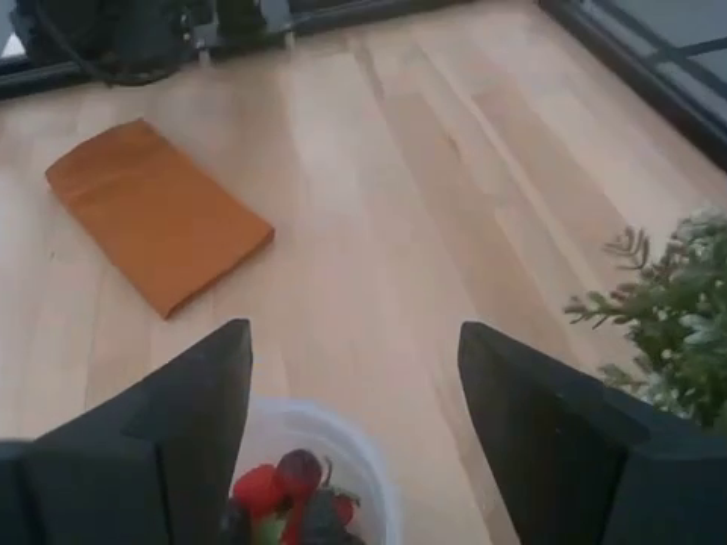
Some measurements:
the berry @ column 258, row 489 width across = 2.2 cm
